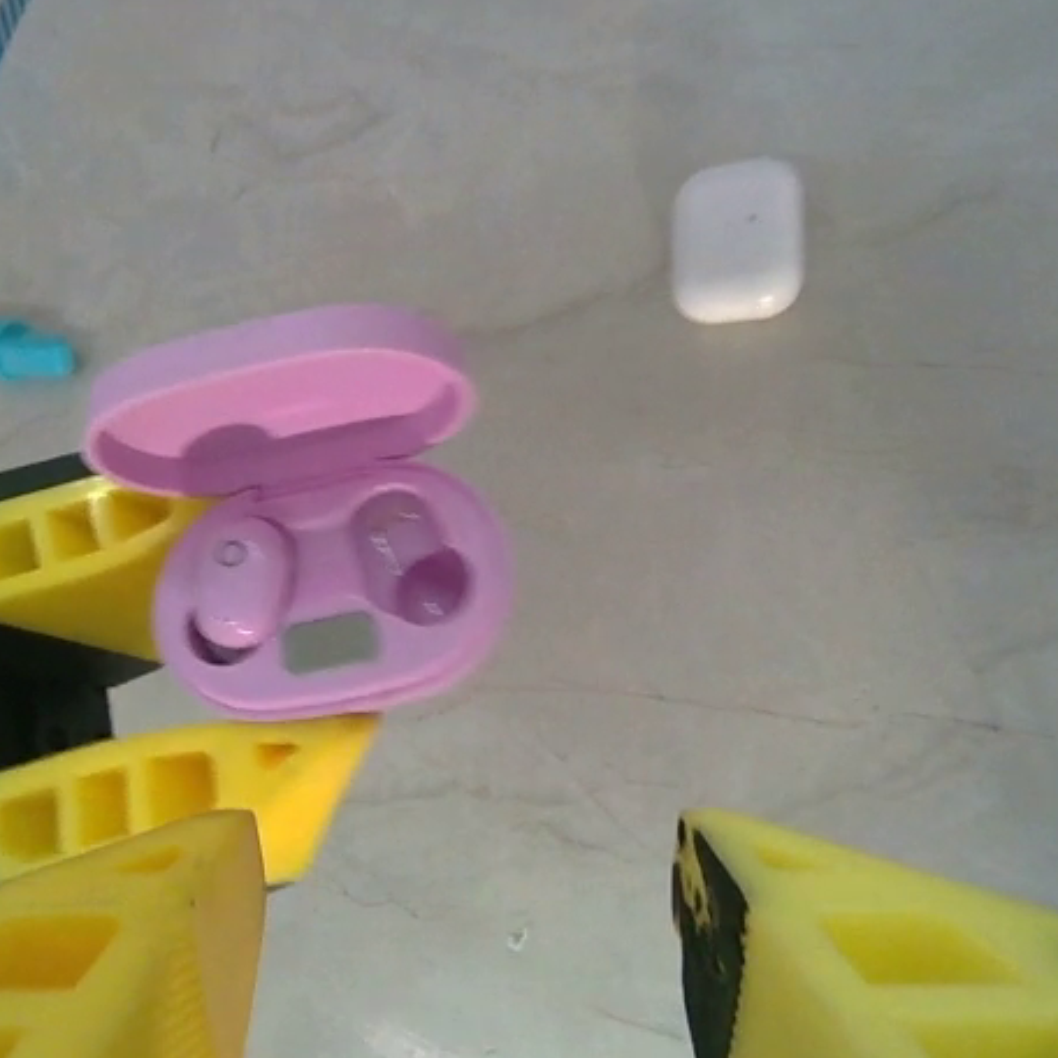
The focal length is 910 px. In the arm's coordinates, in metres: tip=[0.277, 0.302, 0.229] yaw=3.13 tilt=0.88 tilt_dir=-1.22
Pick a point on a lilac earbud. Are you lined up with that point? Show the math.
Lilac earbud: at (247, 574)
Where the gripper would land if lowered vertically: (742, 845)
Error right in the picture ≈ -0.046 m
Error up in the picture ≈ 0.041 m
Picture right, in the arm's axes = (cos(yaw), sin(yaw)) = (cos(3.13), sin(3.13)) = (-1.000, 0.012)
Picture up, in the arm's axes = (-sin(yaw), cos(yaw)) = (-0.012, -1.000)
Move = error right × picture right + error up × picture up = -0.046 × (-1.000, 0.012) + 0.041 × (-0.012, -1.000) = (0.046, -0.042) m
Target = tip + move = (0.277, 0.302) + (0.046, -0.042) = (0.323, 0.260) m
Length of the move = √(0.046² + (-0.042)²) = 0.062 m
Lined up (within 0.02 m)? 0.062 ≥ 0.02, so no
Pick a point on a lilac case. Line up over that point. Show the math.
Lilac case: at (293, 416)
Where the gripper would land if lowered vertically: (742, 845)
Error right in the picture ≈ -0.041 m
Error up in the picture ≈ 0.069 m
Picture right, in the arm's axes = (cos(yaw), sin(yaw)) = (cos(3.13), sin(3.13)) = (-1.000, 0.012)
Picture up, in the arm's axes = (-sin(yaw), cos(yaw)) = (-0.012, -1.000)
Move = error right × picture right + error up × picture up = -0.041 × (-1.000, 0.012) + 0.069 × (-0.012, -1.000) = (0.040, -0.069) m
Target = tip + move = (0.277, 0.302) + (0.040, -0.069) = (0.317, 0.233) m
Length of the move = √(0.040² + (-0.069)²) = 0.080 m
Lined up before the move (within 0.02 m)? 0.080 ≥ 0.02, so no
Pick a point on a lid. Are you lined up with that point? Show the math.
Lid: at (335, 388)
Where the gripper would land if lowered vertically: (742, 845)
Error right in the picture ≈ -0.028 m
Error up in the picture ≈ 0.068 m
Picture right, in the arm's axes = (cos(yaw), sin(yaw)) = (cos(3.13), sin(3.13)) = (-1.000, 0.012)
Picture up, in the arm's axes = (-sin(yaw), cos(yaw)) = (-0.012, -1.000)
Move = error right × picture right + error up × picture up = -0.028 × (-1.000, 0.012) + 0.068 × (-0.012, -1.000) = (0.027, -0.068) m
Target = tip + move = (0.277, 0.302) + (0.027, -0.068) = (0.304, 0.234) m
Length of the move = √(0.027² + (-0.068)²) = 0.073 m
Lined up (within 0.02 m)? 0.073 ≥ 0.02, so no
